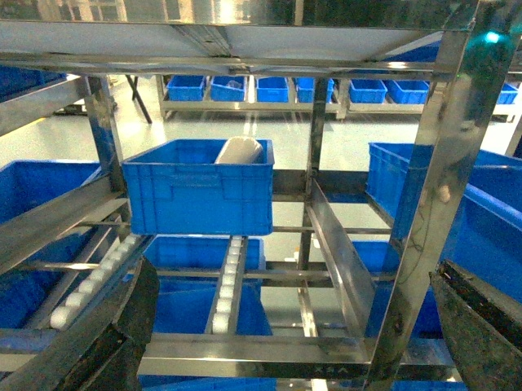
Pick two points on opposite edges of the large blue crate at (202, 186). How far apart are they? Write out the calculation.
Actual size ≈ 30.6 cm
Edge pixels: (128, 186), (271, 187)
Size in pixels = √((271 − 128)² + (187 − 186)²) = 143 px
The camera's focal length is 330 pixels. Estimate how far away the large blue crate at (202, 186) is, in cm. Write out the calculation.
Depth = focal length × actual size ÷ size in pixels = 330 × 30.6 ÷ 143 = 70.6 cm
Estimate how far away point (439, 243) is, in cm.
31.7
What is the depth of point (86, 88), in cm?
94.6
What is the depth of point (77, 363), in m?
0.07
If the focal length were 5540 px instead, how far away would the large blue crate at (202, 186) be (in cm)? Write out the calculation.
Depth = focal length × actual size ÷ size in pixels = 5540 × 30.6 ÷ 143 = 1185.5 cm
